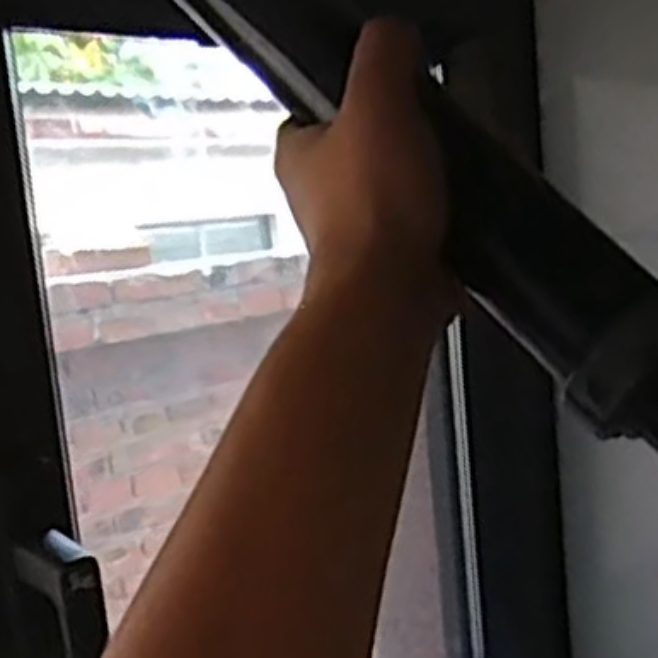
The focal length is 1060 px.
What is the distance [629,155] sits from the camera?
92.1 centimetres

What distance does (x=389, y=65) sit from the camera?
0.401 m

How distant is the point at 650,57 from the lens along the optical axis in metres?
0.889

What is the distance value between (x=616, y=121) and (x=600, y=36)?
0.073m

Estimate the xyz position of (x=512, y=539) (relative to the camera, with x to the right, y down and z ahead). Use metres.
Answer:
(0.168, 0.193, 0.949)

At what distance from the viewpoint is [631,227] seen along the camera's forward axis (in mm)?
929

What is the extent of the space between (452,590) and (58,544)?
0.502 meters

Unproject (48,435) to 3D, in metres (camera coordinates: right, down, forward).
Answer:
(-0.148, 0.057, 0.570)

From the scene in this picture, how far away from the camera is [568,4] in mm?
919

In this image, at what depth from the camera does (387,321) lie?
14.97 inches

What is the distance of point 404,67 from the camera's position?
0.401 meters

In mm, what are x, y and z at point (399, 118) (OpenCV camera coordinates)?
(27, -77, 395)

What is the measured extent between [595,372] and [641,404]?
20 millimetres

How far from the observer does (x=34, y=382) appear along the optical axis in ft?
1.860

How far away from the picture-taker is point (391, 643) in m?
1.150
